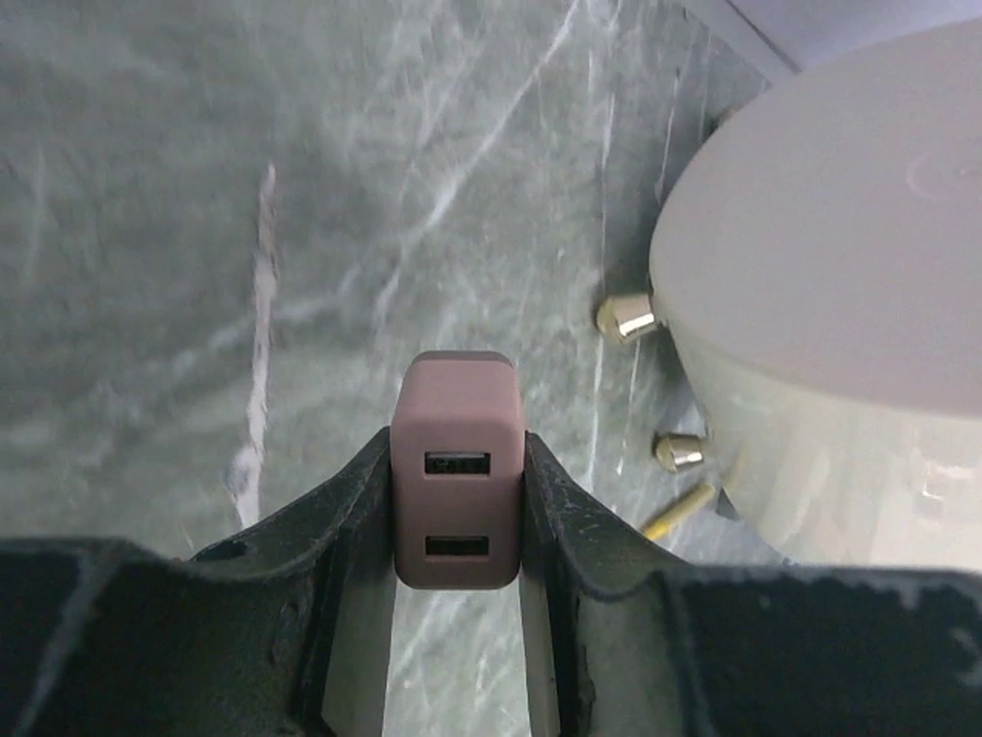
(1) Depth of the pink charger near (458, 421) from the viewer? Use a full sentence.
Solution: The pink charger near (458, 421) appears at a camera distance of 11.1 centimetres.
(2) how much left or right till im lined up with the pink charger near (458, 421)
Use a full sentence.
Solution: With respect to the gripper tips, the lateral displacement of the pink charger near (458, 421) is 0.7 centimetres left.
